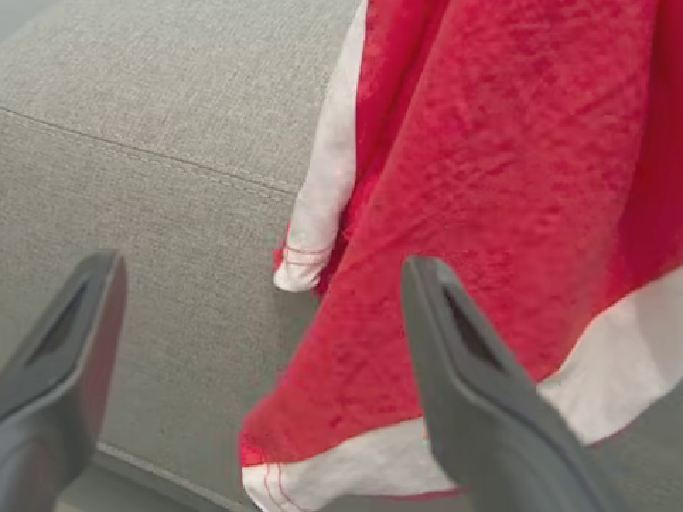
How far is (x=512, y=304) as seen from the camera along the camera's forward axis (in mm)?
234

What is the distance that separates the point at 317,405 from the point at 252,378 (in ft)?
0.329

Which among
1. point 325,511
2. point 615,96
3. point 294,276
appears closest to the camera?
point 615,96

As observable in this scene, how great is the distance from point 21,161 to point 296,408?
20.8 centimetres

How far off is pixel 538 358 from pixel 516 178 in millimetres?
62

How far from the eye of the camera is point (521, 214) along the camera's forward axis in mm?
222

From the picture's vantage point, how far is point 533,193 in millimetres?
218

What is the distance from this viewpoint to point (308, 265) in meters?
0.272

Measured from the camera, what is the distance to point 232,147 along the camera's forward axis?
0.331 m

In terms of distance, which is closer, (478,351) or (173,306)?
(478,351)

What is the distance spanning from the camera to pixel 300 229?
26.4 cm

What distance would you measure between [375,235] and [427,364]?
138 millimetres

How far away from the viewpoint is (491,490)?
80 mm

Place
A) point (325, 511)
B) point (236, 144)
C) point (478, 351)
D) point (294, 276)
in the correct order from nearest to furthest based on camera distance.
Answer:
1. point (478, 351)
2. point (294, 276)
3. point (236, 144)
4. point (325, 511)

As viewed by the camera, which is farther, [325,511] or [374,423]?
[325,511]

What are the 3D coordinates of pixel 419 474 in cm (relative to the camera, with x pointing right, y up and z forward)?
(2.8, -7.9, 25.8)

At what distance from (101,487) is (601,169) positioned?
18.32 inches

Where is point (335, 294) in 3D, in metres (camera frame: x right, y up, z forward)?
(-0.002, -0.013, 0.239)

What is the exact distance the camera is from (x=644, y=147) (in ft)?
0.732

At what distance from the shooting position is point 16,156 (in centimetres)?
34.7

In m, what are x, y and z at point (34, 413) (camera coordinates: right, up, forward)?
(-0.032, -0.017, 0.070)

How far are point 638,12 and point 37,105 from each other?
0.288 meters

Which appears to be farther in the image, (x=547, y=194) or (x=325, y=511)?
(x=325, y=511)
